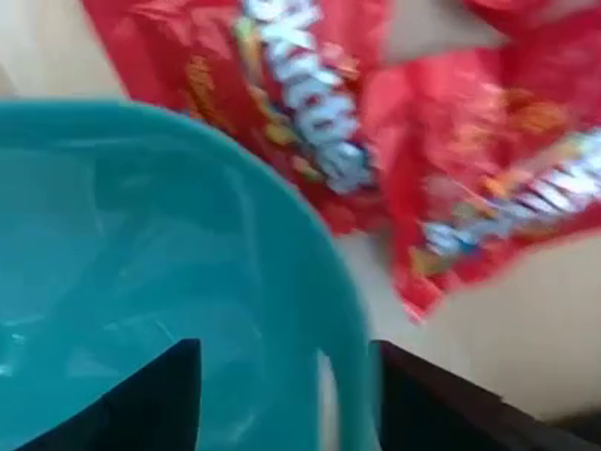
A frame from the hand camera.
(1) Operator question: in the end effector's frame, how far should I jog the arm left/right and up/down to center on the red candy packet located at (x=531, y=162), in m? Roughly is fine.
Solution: Right by 0.06m / up by 0.04m
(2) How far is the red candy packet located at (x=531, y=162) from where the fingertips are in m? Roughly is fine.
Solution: 0.08m
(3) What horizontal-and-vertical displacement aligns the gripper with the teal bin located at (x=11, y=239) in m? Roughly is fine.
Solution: Left by 0.08m / up by 0.01m
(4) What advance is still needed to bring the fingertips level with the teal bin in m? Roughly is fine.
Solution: 0.04m
